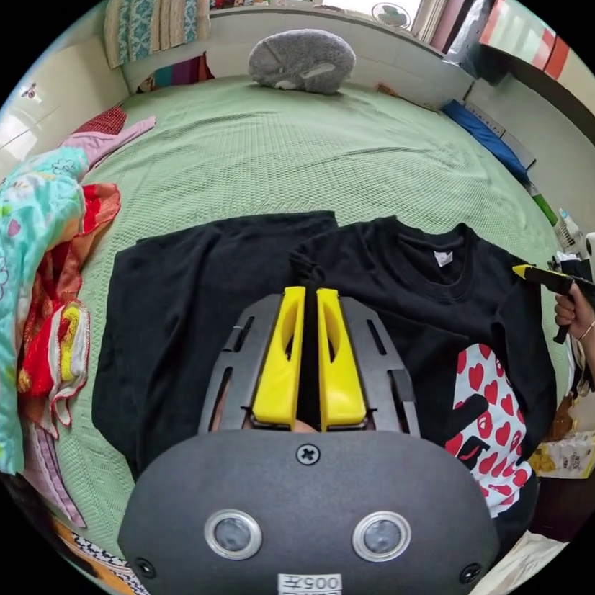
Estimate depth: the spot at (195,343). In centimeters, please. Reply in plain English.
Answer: It's roughly 18.7 cm from the lens.
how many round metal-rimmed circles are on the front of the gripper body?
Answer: there are two of them.
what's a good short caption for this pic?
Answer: black clothes laid out on a green bed
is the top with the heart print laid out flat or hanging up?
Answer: it's laid out flat on the bed.
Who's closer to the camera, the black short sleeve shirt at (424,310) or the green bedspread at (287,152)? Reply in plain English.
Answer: Closer: the black short sleeve shirt
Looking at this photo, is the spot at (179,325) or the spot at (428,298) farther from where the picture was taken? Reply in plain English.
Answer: It's the spot at (428,298).
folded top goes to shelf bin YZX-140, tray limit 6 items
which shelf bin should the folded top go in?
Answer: it should go in shelf bin YZX-140.
